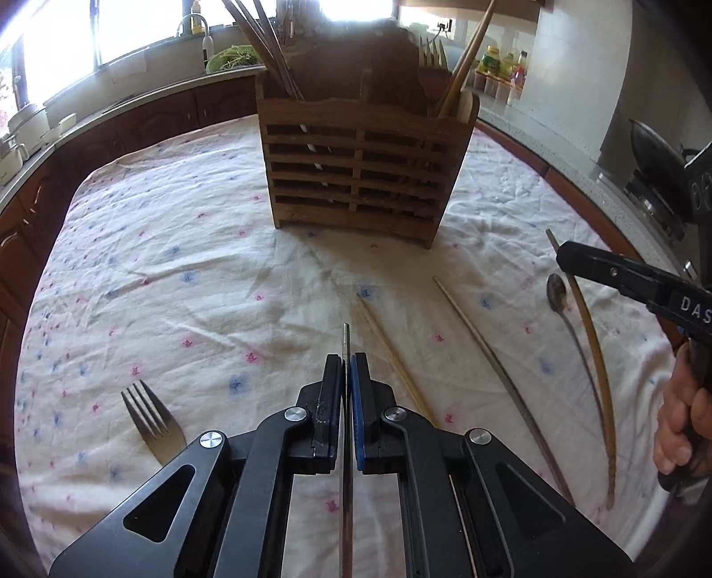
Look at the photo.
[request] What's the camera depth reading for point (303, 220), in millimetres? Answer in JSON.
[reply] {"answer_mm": 228}
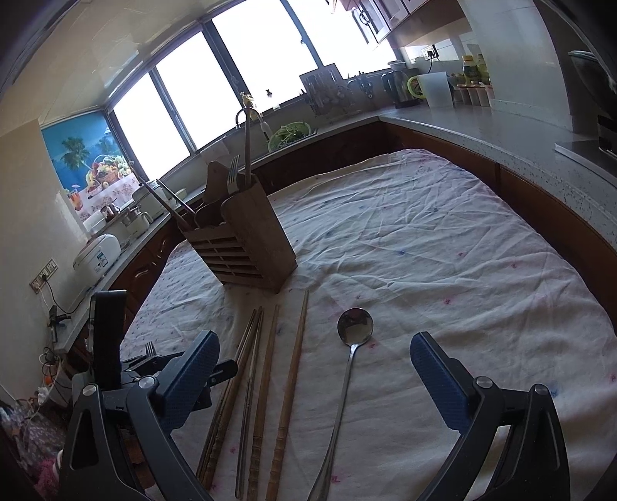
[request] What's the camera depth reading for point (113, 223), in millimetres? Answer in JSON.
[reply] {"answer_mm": 1348}
